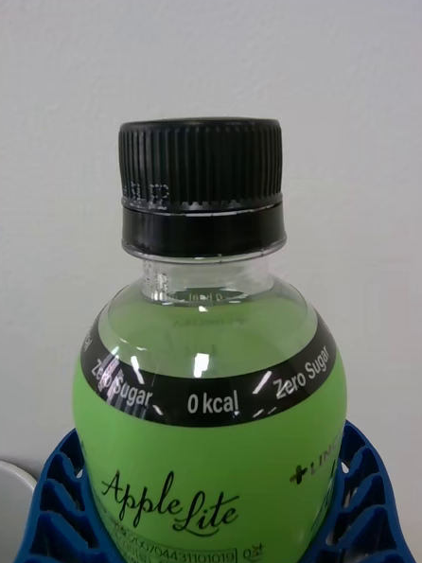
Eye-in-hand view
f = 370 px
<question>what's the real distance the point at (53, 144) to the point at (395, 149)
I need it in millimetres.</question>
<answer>173 millimetres</answer>
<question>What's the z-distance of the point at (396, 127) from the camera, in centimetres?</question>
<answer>18.0 centimetres</answer>
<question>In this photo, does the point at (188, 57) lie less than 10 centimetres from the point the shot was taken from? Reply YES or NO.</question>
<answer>NO</answer>
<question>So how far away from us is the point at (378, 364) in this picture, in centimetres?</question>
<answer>21.8 centimetres</answer>
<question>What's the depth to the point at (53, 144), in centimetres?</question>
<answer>19.2 centimetres</answer>
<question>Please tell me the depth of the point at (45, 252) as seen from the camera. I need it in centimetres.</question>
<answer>21.2 centimetres</answer>
